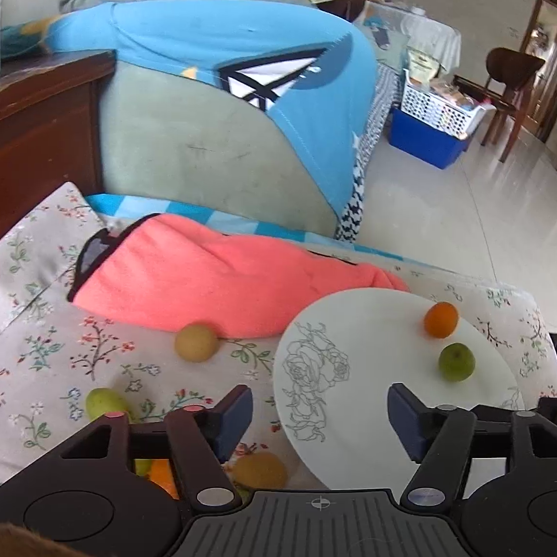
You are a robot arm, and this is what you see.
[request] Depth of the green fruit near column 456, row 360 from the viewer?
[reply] Approx. 272 mm.
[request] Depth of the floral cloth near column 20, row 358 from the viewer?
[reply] Approx. 203 mm.
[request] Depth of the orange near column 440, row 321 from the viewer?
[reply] Approx. 296 mm.
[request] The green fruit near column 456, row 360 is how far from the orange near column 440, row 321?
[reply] Approx. 39 mm.
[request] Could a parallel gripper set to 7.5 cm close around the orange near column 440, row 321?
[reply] Yes.
